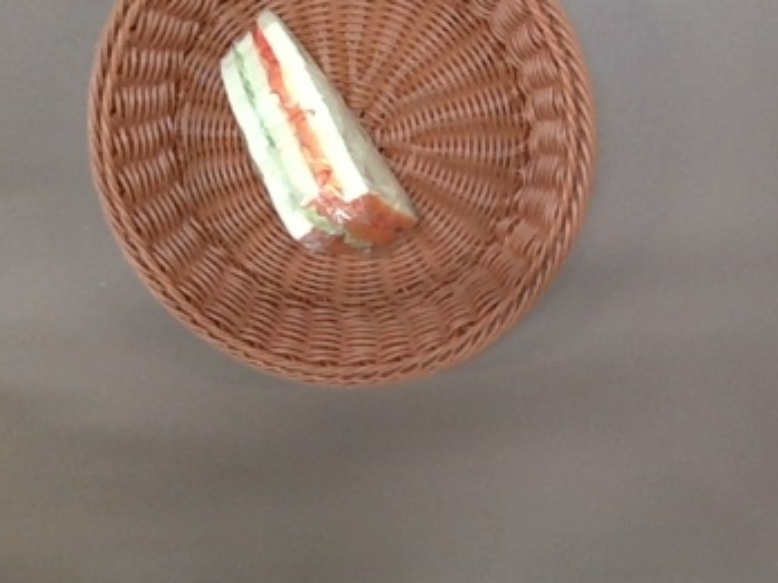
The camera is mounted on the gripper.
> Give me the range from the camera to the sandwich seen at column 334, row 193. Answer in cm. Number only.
44
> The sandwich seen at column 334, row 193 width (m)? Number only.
0.06
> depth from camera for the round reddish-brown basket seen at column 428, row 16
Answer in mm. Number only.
519
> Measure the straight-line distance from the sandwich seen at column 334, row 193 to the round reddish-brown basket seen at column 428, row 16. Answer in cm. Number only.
15
